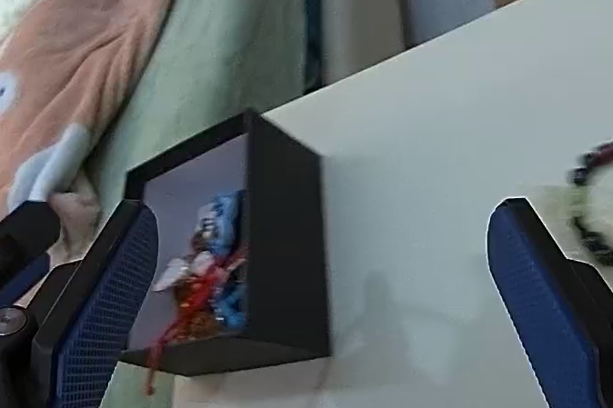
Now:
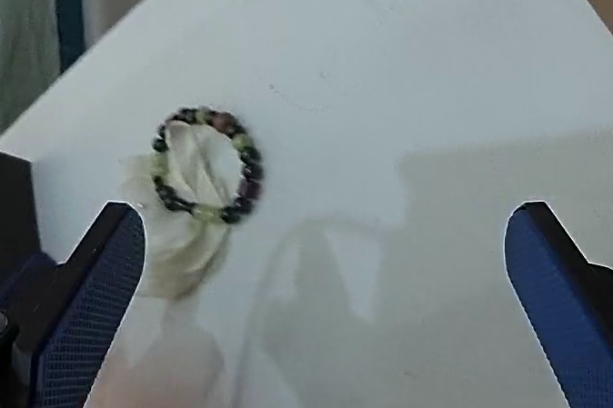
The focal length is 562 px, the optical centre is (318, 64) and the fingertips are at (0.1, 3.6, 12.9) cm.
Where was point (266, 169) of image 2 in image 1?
out of view
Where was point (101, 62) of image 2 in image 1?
[440, 59]
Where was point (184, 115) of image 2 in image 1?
out of view
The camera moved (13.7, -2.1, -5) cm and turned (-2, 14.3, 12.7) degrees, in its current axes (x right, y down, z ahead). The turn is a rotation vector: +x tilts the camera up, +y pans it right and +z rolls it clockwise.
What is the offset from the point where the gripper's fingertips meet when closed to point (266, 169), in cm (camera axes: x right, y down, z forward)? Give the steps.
In image 1: out of view, so can't triangulate
Estimated depth: about 23.5 cm
Right of the camera = (x - centre x) * depth / focal length = (266 - 318) * 23.5 / 562 = -2.2 cm
Down from the camera = (y - centre y) * depth / focal length = (169 - 64) * 23.5 / 562 = 4.4 cm
Offset = (right, down, depth) - fingertips = (-2.2, 4.4, 23.5) - (0.1, 3.6, 12.9) = (-2.3, 0.8, 10.6) cm
If I closed now, would that point be between the fingertips? no
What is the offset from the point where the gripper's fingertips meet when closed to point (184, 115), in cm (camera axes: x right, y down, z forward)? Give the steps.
In image 1: out of view, so can't triangulate
Estimated depth: about 26.8 cm
Right of the camera: about -6.6 cm
Down from the camera: about 2.5 cm
Offset = (right, down, depth) - fingertips = (-6.6, 2.5, 26.8) - (0.1, 3.6, 12.9) = (-6.7, -1.1, 13.9) cm
If I closed now, would that point be between the fingertips? no
